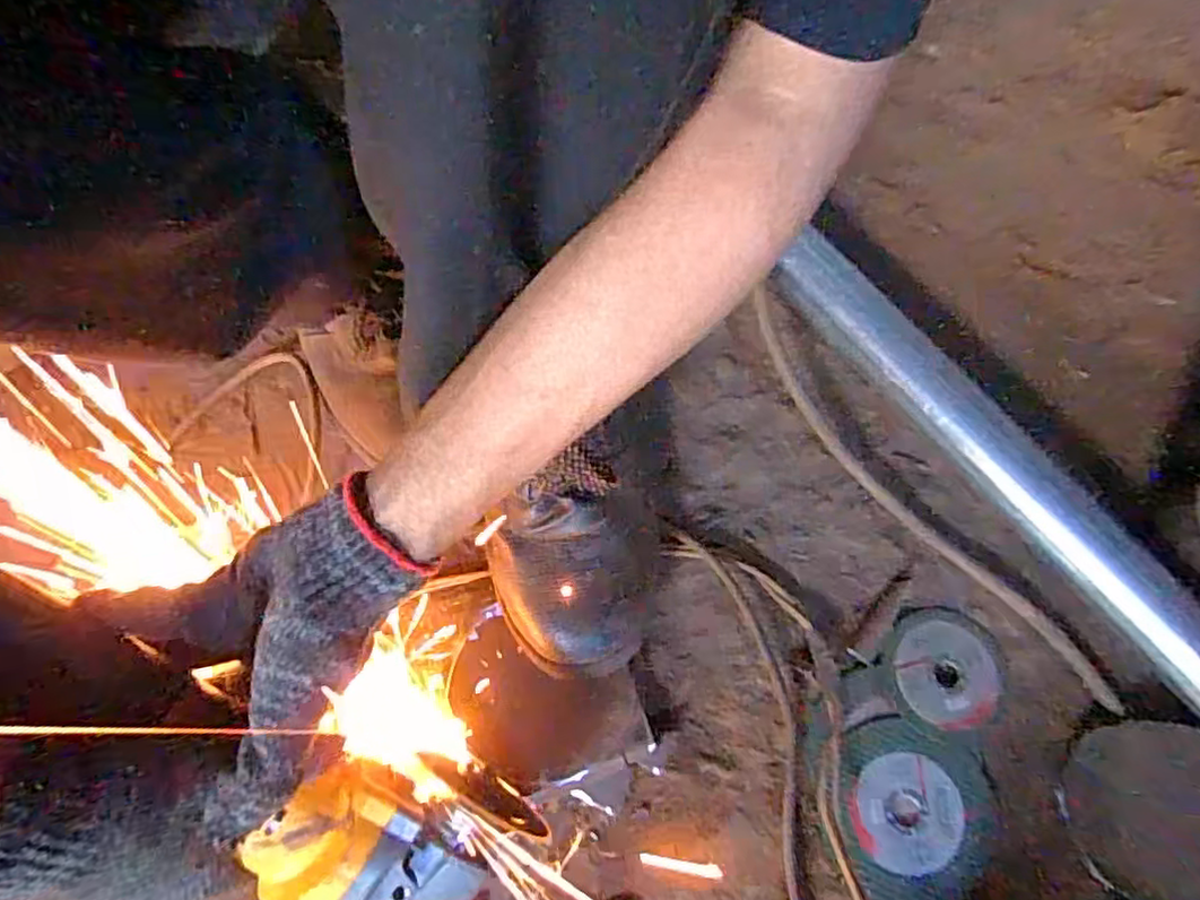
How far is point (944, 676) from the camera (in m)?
0.463
